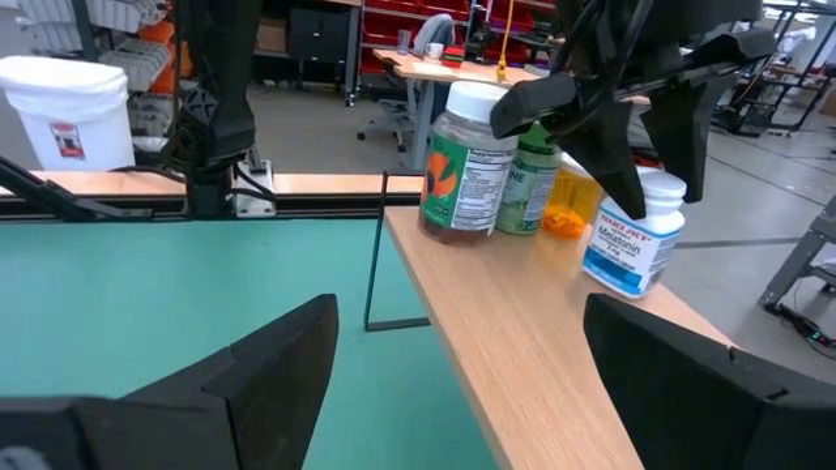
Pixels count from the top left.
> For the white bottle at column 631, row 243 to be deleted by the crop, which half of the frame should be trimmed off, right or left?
right
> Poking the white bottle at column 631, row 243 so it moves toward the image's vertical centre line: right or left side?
right
